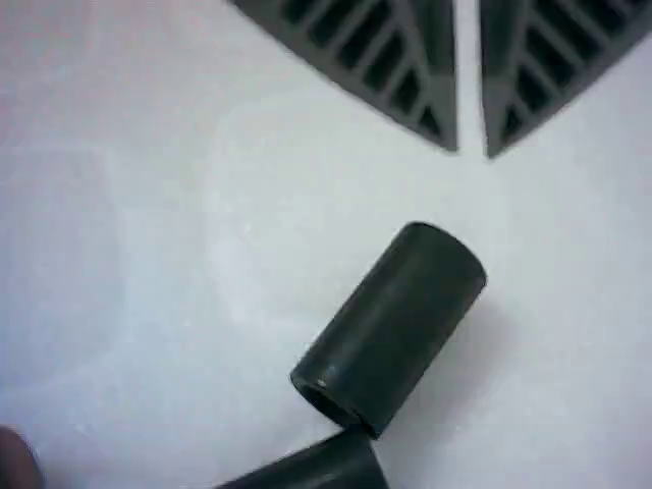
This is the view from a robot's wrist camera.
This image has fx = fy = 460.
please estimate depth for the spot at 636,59 approximately 158 millimetres
